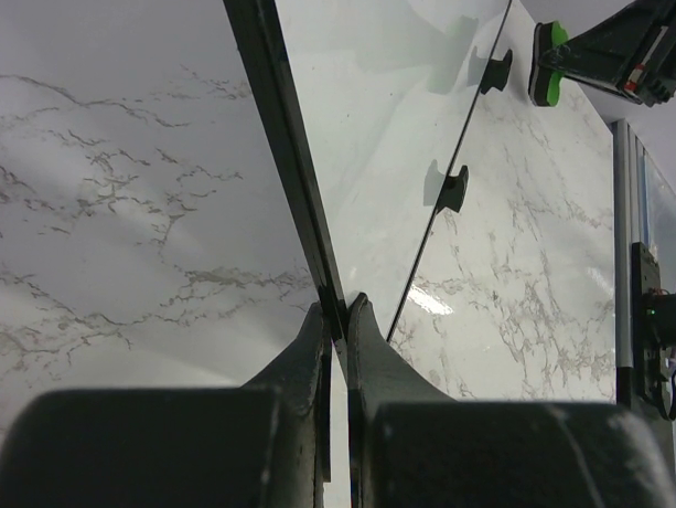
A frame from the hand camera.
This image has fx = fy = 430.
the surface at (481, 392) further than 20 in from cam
No.
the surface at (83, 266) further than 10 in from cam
No.
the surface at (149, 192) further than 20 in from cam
No.
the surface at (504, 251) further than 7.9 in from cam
Yes.
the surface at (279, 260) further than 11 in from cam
No.
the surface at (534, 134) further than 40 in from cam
No.
